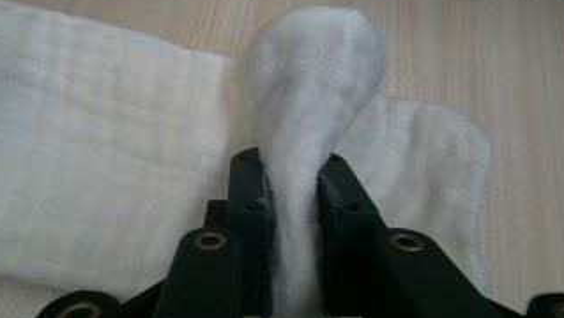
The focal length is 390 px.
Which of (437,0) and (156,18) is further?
(437,0)

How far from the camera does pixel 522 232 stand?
12.9 cm

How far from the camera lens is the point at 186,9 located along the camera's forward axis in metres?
0.137

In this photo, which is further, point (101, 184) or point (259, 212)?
point (101, 184)

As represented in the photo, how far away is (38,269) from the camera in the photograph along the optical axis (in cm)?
9.7

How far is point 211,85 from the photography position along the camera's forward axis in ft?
0.416

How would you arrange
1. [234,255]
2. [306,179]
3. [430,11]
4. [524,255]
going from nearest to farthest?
[234,255], [306,179], [524,255], [430,11]

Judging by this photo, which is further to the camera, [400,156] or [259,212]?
[400,156]

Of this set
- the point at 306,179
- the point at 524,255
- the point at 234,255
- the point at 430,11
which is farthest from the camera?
the point at 430,11

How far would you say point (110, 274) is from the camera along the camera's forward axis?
100 millimetres

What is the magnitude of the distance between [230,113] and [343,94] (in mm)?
37

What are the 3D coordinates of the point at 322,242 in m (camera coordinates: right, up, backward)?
(0.008, -0.018, -0.082)

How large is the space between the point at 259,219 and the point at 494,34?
0.138 meters

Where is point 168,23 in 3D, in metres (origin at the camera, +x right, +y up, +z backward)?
(-0.040, 0.048, -0.133)

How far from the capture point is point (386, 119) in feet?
0.442

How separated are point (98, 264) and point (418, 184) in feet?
0.327

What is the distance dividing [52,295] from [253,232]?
0.205 feet

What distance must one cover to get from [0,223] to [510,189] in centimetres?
15.7

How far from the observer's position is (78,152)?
0.361 feet

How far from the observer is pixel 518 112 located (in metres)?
0.147

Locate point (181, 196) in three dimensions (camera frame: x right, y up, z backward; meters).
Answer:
(-0.030, -0.011, -0.111)

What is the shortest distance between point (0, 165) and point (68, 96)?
0.092 ft

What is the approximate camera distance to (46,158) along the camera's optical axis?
10.8 cm
